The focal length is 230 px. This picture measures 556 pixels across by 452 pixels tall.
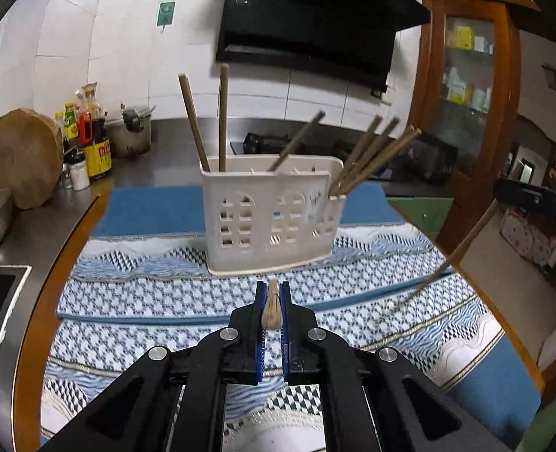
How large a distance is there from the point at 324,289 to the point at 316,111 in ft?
3.420

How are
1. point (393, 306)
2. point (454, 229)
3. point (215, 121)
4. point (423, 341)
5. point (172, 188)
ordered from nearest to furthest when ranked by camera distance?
point (423, 341) → point (393, 306) → point (172, 188) → point (215, 121) → point (454, 229)

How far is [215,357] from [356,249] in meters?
0.351

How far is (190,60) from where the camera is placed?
0.769 metres

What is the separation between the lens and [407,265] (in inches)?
13.87

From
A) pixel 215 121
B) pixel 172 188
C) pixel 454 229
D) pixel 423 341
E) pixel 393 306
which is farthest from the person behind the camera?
pixel 454 229

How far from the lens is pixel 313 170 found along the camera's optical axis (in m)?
0.326

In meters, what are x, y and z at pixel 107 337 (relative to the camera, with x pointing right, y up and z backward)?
(-0.194, -0.126, -0.186)

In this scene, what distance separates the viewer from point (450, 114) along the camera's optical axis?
0.981m

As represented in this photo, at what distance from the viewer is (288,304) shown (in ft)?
0.326

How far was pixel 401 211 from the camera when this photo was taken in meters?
0.873

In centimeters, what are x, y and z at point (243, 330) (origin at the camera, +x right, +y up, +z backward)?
(-1.3, -4.1, -8.3)

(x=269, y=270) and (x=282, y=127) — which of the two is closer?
(x=269, y=270)

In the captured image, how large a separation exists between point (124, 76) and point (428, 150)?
4.786 ft

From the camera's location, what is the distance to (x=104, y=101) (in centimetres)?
71.7

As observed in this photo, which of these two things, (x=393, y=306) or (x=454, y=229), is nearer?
(x=393, y=306)

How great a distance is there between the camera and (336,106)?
3.575ft

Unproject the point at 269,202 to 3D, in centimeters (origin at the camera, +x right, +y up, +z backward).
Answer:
(-0.9, 2.6, -26.0)

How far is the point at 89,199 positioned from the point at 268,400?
0.614m

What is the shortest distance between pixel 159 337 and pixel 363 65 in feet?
4.276

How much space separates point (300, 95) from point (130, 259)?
41.44 inches

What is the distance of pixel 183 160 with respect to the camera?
2.432 feet
